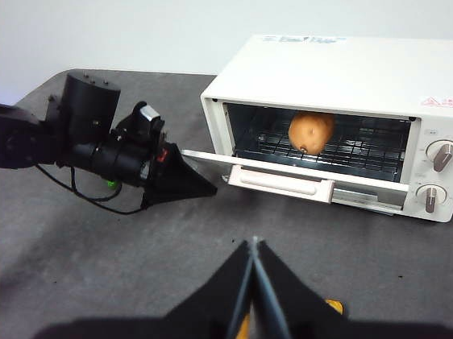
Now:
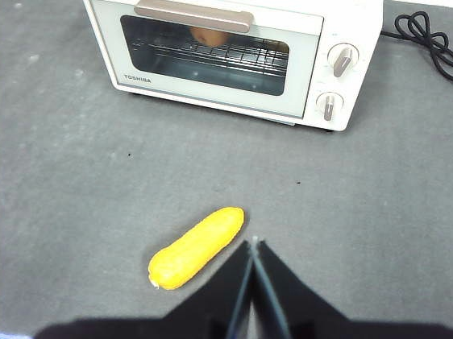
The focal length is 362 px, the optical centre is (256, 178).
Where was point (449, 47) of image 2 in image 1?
out of view
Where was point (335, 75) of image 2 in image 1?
[436, 169]
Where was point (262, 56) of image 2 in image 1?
[358, 152]
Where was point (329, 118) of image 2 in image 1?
[431, 210]
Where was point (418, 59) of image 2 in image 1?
out of view
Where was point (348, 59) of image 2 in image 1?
[449, 155]
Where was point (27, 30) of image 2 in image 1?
hidden
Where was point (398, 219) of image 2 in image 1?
out of view
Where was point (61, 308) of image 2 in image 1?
out of view
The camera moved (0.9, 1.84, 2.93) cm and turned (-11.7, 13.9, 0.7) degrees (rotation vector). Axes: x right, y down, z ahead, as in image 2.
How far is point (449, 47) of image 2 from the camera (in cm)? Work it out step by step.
In image 1: out of view, so can't triangulate
Depth ≈ 72.0 cm
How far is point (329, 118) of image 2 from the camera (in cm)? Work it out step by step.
In image 1: (431, 210)
Lens distortion: small
Without the rotation = (431, 210) rotated by (11.7, -13.9, -0.7) degrees = (332, 134)
Disparity in y = 134 - 118 = 16 px
Pixels from centre = 134 - 178 = -44 px
Depth = (focal length · move down - pixels from centre · move ahead) / disparity = (362 · 1.84 - (-44) · 2.93) / 16 = (666.08 - (-128.92)) / 16 = 795 / 16 = 49.7 cm
